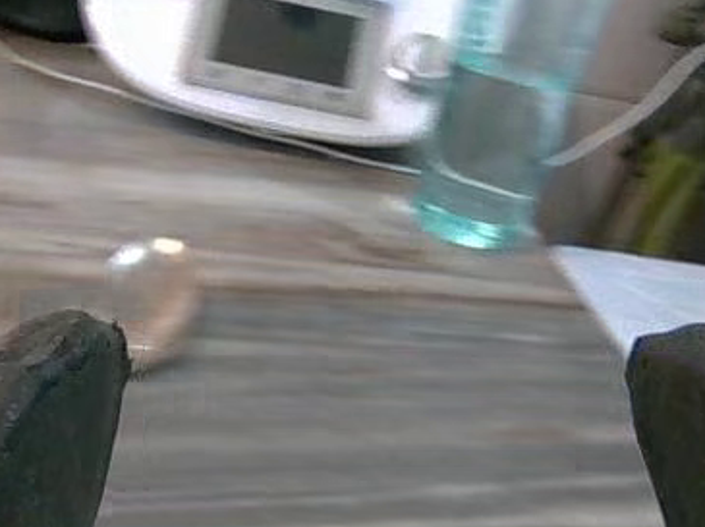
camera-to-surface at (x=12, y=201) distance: 0.37 m
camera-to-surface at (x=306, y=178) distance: 0.48 m
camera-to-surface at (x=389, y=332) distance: 0.33 m
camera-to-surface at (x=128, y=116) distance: 0.51 m
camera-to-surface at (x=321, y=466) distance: 0.25 m
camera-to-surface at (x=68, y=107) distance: 0.50 m
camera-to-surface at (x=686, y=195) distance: 0.72 m
